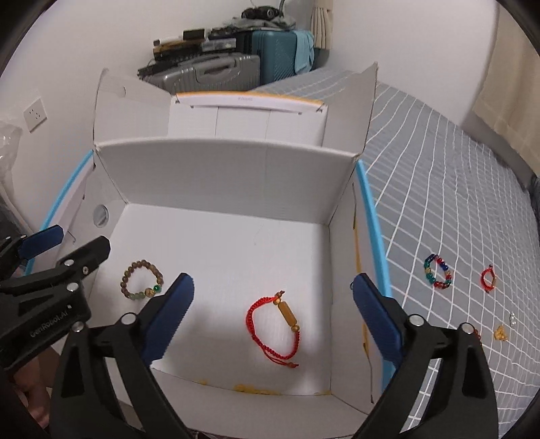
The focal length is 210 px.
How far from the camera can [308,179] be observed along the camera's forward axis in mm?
225

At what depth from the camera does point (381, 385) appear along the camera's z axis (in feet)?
0.279

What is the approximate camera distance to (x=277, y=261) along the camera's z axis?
250mm

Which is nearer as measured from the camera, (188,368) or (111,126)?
(188,368)

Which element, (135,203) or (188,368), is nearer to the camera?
(188,368)

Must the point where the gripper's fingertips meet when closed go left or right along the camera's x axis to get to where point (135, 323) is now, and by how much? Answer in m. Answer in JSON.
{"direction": "left", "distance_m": 0.054}

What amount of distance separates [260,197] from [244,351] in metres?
0.180

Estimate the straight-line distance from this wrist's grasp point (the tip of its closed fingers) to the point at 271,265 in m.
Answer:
0.118

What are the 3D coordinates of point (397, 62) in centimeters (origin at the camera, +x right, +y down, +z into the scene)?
(62.5, -81.1, 69.6)

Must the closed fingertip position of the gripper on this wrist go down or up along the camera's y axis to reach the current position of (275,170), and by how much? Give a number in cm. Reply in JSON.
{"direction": "up", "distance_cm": 9.0}

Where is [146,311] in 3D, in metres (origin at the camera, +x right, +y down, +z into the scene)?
(-0.053, 0.037, 0.068)

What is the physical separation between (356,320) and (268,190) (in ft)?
0.552

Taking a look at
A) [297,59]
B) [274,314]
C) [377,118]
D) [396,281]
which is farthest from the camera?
[297,59]

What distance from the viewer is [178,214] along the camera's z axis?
27.9cm

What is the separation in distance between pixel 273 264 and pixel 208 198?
0.119 meters

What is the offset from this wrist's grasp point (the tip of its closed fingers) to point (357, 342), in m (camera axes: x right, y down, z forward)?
(0.065, 0.062, 0.009)

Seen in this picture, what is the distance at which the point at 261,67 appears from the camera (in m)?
0.713

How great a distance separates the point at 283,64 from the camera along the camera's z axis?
0.750m

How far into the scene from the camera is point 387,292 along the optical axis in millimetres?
115

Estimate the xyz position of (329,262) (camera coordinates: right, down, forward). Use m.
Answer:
(0.067, 0.054, 0.253)

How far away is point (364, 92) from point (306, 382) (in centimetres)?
32.7

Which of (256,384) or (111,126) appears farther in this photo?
(111,126)

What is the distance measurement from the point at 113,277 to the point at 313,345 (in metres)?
0.267

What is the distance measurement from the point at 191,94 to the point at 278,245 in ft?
1.243

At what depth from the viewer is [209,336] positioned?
191 millimetres

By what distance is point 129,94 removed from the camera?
0.230 m

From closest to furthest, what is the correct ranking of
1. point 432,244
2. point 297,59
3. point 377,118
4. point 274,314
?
point 274,314 → point 432,244 → point 377,118 → point 297,59
